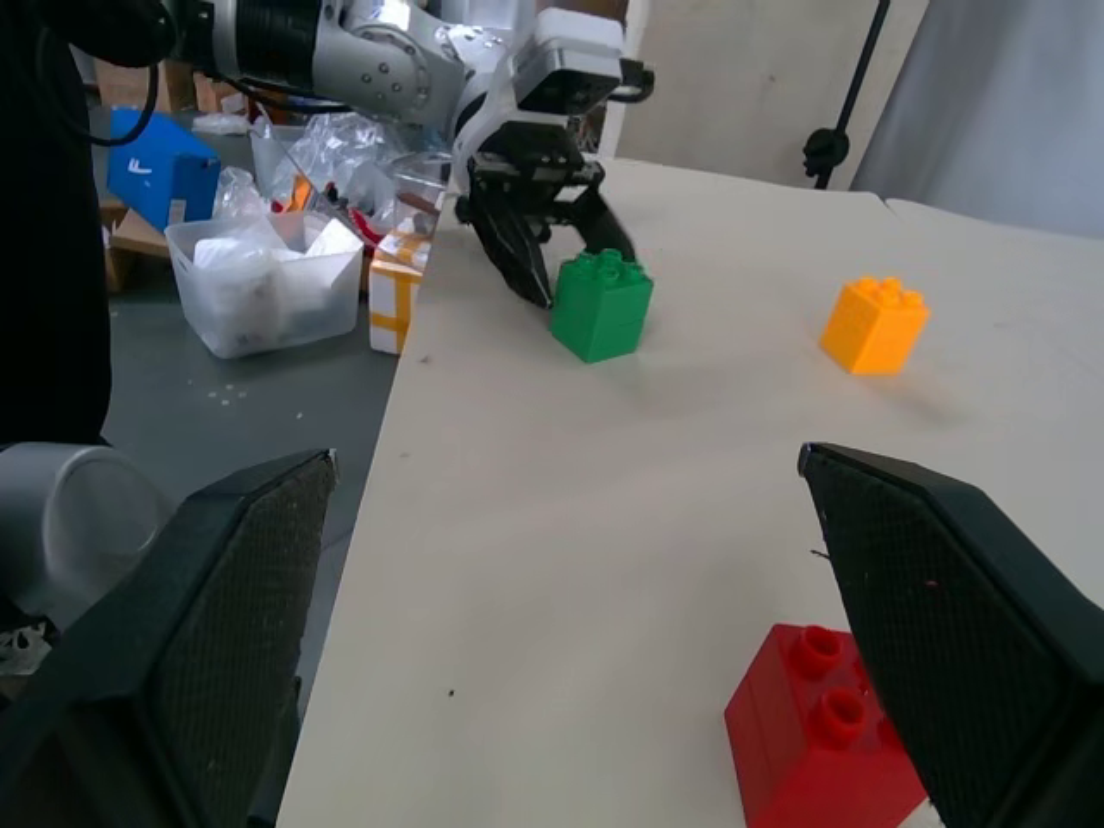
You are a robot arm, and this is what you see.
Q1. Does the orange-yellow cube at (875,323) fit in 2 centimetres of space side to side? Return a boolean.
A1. False

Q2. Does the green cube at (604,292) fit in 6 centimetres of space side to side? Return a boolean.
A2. True

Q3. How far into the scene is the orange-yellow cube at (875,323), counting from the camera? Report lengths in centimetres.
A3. 32.9

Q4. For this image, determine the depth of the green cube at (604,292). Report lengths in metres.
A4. 0.295

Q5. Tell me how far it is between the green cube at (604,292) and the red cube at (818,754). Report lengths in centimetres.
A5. 20.3

